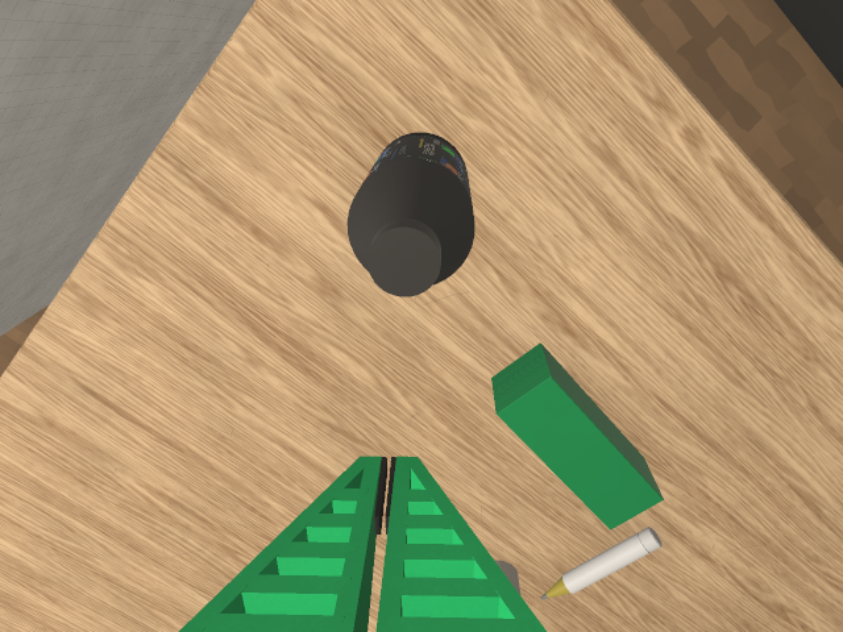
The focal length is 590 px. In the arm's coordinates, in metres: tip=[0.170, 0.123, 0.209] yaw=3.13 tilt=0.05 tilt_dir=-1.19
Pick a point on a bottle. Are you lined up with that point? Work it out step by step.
Bottle: at (412, 215)
Where the gripper would land: (415, 280)
Gap right in the image ~ -0.002 m
Gap up in the image ~ 0.022 m
Image right, in the arm's axes = (cos(yaw), sin(yaw)) = (cos(3.13), sin(3.13)) = (-1.000, 0.012)
Image up, in the arm's axes = (-sin(yaw), cos(yaw)) = (-0.012, -1.000)
Move = gap right * image right + gap up * image up = -0.002 * (-1.000, 0.012) + 0.022 * (-0.012, -1.000) = (0.002, -0.022) m
Goal = tip + move = (0.170, 0.123) + (0.002, -0.022) = (0.172, 0.101) m
Distance to move = sqrt(0.002**2 + (-0.022)**2) = 0.022 m
Lined up (within 0.02 m)? 0.022 >= 0.02, so no
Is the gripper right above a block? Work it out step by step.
Block: at (573, 437)
Where the gripper would land: (415, 280)
Gap right in the image ~ 0.102 m
Gap up in the image ~ -0.157 m
Image right, in the arm's axes = (cos(yaw), sin(yaw)) = (cos(3.13), sin(3.13)) = (-1.000, 0.012)
Image up, in the arm's axes = (-sin(yaw), cos(yaw)) = (-0.012, -1.000)
Move = gap right * image right + gap up * image up = 0.102 * (-1.000, 0.012) + (-0.157) * (-0.012, -1.000) = (-0.100, 0.158) m
Goal = tip + move = (0.170, 0.123) + (-0.100, 0.158) = (0.070, 0.281) m
Distance to move = sqrt((-0.100)**2 + 0.158**2) = 0.187 m
Lined up (within 0.02 m)? 0.187 >= 0.02, so no
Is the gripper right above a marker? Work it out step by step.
Marker: at (606, 562)
Where the gripper would land: (415, 280)
Gap right in the image ~ 0.152 m
Gap up in the image ~ -0.309 m
Image right, in the arm's axes = (cos(yaw), sin(yaw)) = (cos(3.13), sin(3.13)) = (-1.000, 0.012)
Image up, in the arm's axes = (-sin(yaw), cos(yaw)) = (-0.012, -1.000)
Move = gap right * image right + gap up * image up = 0.152 * (-1.000, 0.012) + (-0.309) * (-0.012, -1.000) = (-0.148, 0.311) m
Goal = tip + move = (0.170, 0.123) + (-0.148, 0.311) = (0.022, 0.434) m
Distance to move = sqrt((-0.148)**2 + 0.311**2) = 0.344 m
Lined up (within 0.02 m)? 0.344 >= 0.02, so no
